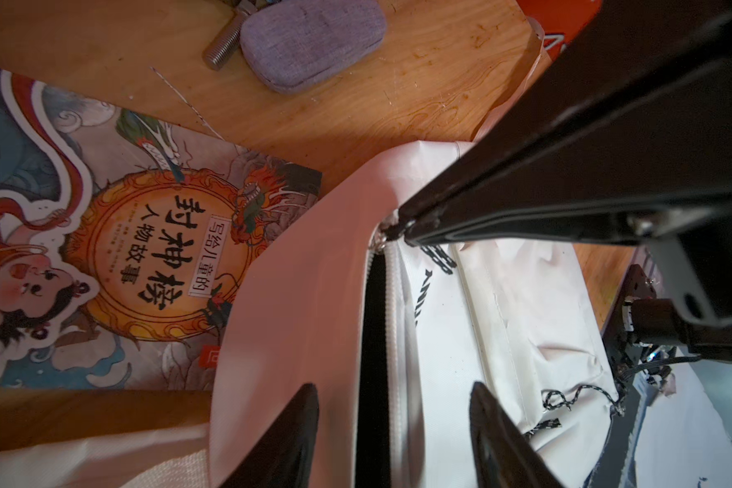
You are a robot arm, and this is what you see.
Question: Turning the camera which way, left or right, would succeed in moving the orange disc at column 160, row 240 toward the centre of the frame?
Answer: left

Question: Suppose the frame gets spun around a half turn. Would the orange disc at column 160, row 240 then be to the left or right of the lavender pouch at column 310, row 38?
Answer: right

